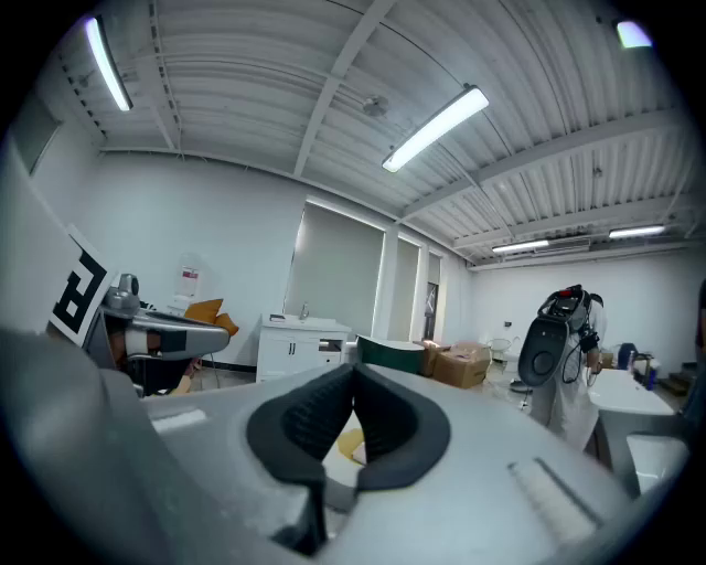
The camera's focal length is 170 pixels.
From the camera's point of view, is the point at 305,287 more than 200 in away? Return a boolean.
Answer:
False
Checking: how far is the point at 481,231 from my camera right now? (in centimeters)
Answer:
260.5 cm.
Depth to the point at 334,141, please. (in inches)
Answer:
58.9 in.
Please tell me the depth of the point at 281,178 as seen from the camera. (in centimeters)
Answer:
197.0 cm.
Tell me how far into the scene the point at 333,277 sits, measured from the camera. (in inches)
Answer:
93.4 in.
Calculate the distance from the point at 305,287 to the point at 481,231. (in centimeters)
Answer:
324.7 cm.
